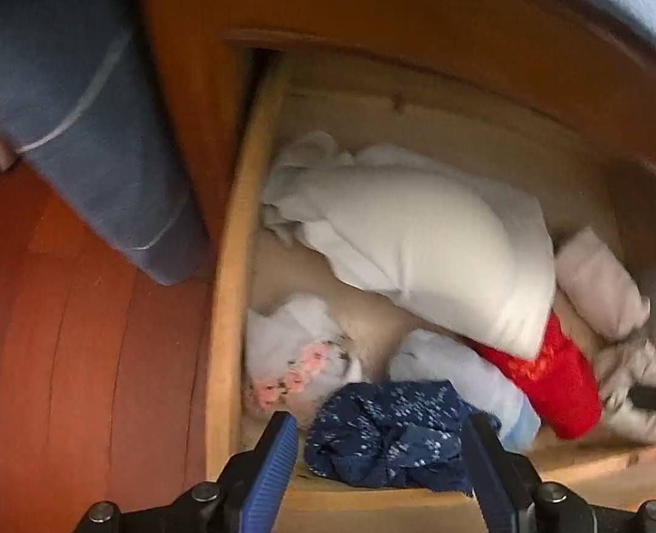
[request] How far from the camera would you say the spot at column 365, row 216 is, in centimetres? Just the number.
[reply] 18
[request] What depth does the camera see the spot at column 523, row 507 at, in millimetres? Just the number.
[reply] 59
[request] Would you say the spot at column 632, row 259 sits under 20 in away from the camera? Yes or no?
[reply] yes
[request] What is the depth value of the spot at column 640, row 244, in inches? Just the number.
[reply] 11
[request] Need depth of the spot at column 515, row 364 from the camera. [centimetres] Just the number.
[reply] 20
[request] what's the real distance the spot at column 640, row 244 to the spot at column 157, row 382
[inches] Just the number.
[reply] 23
